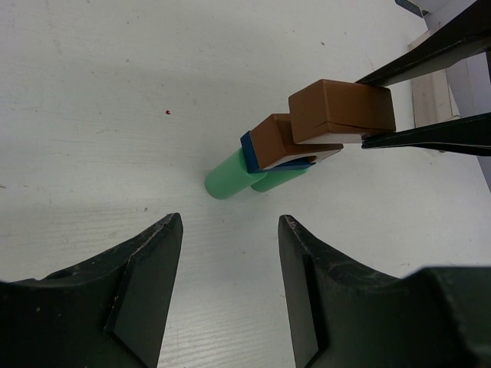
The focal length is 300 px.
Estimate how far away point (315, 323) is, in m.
0.07
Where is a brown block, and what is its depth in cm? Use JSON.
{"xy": [331, 111], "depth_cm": 16.0}
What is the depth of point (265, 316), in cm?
26.7
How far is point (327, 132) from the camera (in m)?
0.16
